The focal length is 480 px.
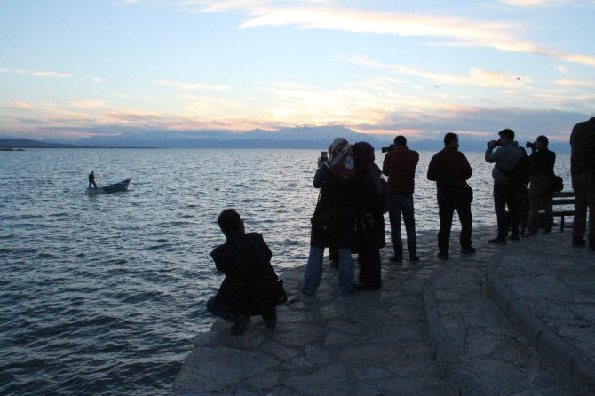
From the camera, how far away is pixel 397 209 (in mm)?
8328

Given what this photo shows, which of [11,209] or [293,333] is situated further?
[11,209]

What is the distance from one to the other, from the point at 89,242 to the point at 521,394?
720 inches

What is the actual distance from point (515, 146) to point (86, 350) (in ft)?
28.0

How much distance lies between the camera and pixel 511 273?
612 centimetres

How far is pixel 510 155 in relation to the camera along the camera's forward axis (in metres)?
9.04

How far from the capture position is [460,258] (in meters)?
8.23

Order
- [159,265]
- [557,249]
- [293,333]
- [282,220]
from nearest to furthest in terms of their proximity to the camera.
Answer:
[293,333] → [557,249] → [159,265] → [282,220]

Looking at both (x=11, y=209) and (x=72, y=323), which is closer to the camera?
(x=72, y=323)

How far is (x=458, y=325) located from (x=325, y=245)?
2.02 metres

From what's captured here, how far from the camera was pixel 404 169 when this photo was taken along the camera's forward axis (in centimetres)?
821

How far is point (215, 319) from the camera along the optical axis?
9.38 meters

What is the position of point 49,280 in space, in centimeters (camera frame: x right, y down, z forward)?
(-673, 223, 1310)

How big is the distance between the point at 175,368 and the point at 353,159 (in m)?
4.02

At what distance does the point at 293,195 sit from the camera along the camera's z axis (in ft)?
133

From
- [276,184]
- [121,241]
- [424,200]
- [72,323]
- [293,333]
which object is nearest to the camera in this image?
[293,333]

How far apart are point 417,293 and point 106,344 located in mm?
5390

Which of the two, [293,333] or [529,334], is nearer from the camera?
[529,334]

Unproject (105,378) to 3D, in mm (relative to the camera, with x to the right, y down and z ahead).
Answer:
(-2792, 2624, 7020)

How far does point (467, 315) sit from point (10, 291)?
11.2m

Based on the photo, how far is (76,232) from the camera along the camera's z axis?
71.6 ft

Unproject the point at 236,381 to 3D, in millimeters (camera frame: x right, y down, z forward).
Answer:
(-562, 1694, 4465)

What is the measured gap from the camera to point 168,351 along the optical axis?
25.6 feet
